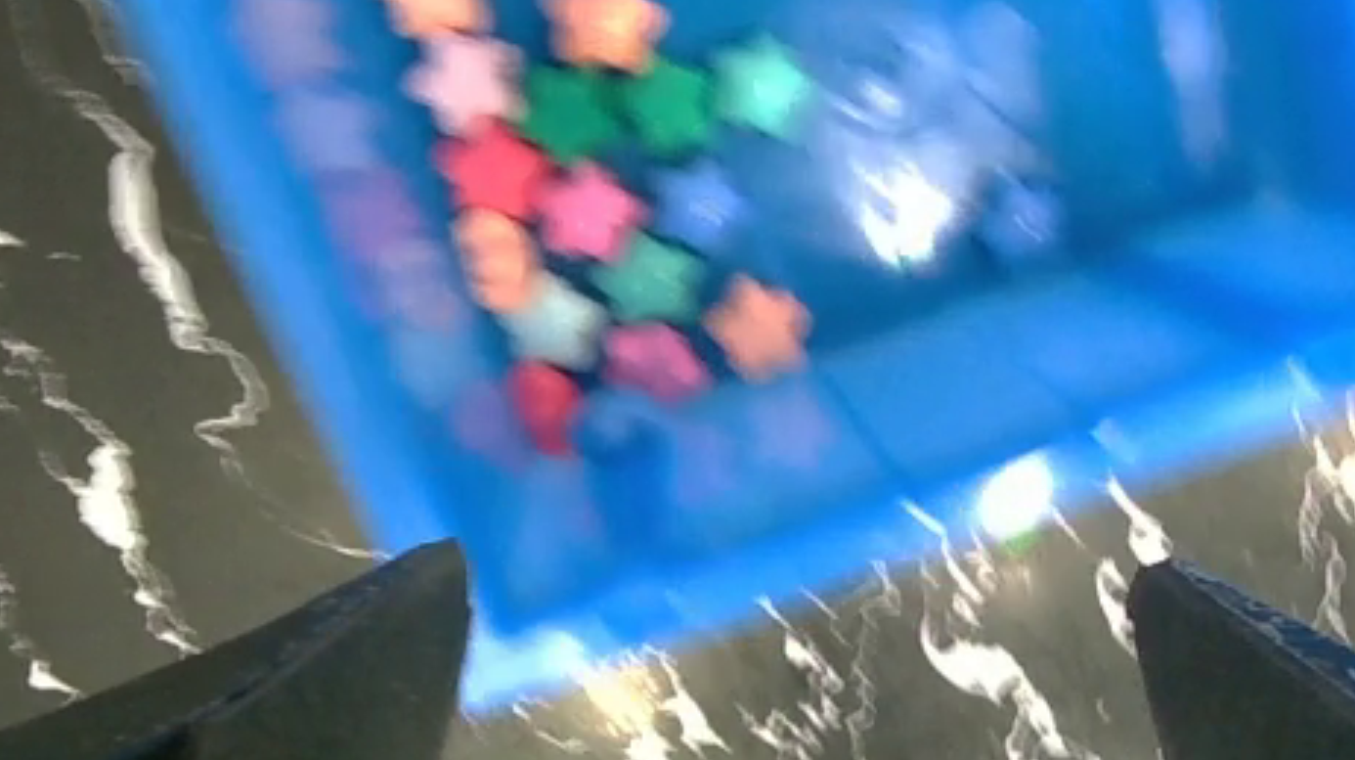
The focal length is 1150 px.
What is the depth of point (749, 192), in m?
0.287
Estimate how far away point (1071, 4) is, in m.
0.290
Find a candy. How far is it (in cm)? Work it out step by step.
Position in the image: (585, 215)
Edge pixels: (546, 188), (626, 242)
Size in the image = sqrt((626 - 546)**2 + (242 - 188)**2) = 97 px
Actual size ~ 2.2 cm
Distance from the camera = focal length * actual size / size in the image = 1150 * 2.2 / 97 = 26.1 cm
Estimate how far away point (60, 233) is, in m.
0.270
